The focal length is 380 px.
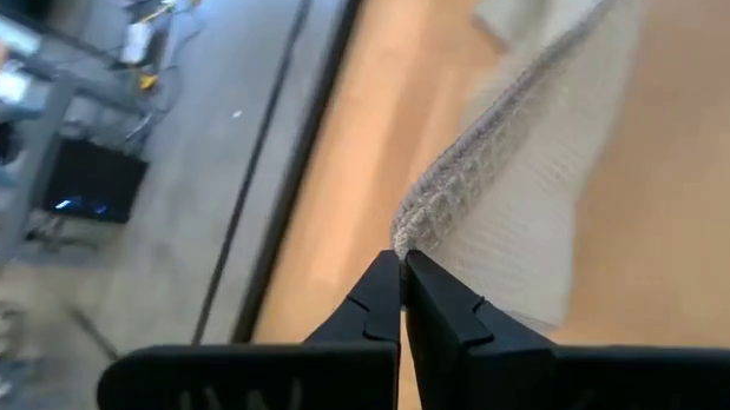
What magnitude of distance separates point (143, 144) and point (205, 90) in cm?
70.3

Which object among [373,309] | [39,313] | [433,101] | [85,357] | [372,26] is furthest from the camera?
[39,313]

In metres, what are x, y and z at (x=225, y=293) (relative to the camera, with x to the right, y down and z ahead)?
(-0.667, 0.427, 1.820)

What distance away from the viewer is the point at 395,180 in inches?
16.08

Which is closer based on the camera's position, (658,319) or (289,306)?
(658,319)

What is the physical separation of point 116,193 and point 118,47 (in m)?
1.255

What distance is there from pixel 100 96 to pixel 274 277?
282.2cm

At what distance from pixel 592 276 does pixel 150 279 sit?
243.7 cm

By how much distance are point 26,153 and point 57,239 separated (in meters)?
0.658

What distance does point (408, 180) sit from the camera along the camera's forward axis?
399mm

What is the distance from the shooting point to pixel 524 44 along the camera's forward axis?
361 mm

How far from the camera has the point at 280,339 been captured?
1.478 ft

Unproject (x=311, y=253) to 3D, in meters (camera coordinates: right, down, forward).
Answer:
(-0.063, 0.058, 0.453)

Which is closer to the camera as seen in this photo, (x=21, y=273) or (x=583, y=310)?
(x=583, y=310)

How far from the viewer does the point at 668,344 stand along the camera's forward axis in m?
0.254

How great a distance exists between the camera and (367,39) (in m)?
0.479

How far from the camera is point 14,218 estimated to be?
2.301 m

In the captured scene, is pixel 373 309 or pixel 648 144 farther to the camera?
pixel 648 144

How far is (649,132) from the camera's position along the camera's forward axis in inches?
11.34

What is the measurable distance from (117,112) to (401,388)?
10.244 ft

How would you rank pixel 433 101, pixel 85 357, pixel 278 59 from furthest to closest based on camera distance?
pixel 85 357, pixel 278 59, pixel 433 101

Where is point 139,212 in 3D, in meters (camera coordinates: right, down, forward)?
(-1.468, 0.051, 2.470)

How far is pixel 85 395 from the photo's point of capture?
2.347 m
